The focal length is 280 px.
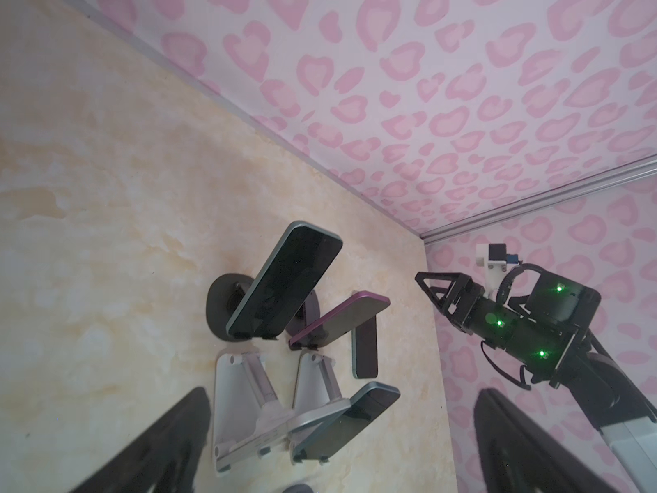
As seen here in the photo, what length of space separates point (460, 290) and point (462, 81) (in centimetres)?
31.8

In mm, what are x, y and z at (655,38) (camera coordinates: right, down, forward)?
(481, -284, 380)

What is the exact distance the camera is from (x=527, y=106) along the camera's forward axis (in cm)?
48.3

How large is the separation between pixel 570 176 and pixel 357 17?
0.644m

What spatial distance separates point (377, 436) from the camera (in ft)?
1.654

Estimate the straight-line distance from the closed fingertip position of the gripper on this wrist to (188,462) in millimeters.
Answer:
47

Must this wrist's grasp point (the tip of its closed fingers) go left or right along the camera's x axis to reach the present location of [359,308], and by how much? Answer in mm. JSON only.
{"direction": "right", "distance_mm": 38}

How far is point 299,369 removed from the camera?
41.4cm

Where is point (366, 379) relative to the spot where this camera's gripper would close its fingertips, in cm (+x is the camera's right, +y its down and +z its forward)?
(6.9, 18.5, 42.5)

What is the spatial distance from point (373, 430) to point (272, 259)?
40.8 centimetres

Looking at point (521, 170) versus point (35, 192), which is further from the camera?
point (521, 170)

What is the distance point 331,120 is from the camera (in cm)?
50.9

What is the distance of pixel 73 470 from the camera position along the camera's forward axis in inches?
9.20

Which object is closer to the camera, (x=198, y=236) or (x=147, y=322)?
(x=147, y=322)

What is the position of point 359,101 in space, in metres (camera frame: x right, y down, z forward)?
(0.054, -0.235, 0.474)

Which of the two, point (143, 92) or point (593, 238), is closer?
point (143, 92)

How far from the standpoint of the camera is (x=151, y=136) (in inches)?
13.66

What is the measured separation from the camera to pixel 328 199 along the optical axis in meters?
0.576

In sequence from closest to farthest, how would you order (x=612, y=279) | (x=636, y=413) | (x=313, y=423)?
(x=313, y=423), (x=636, y=413), (x=612, y=279)

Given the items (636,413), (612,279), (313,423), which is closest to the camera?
(313,423)

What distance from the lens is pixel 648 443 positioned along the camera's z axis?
27.6cm

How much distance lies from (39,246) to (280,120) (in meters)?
0.372

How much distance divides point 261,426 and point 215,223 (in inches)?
9.32

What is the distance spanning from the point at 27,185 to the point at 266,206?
25.5 cm

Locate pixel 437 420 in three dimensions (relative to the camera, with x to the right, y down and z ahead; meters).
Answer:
(0.277, 0.408, 0.679)

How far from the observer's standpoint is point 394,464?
1.707ft

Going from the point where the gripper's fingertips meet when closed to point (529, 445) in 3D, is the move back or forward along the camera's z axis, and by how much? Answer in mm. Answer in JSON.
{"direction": "back", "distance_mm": 28}
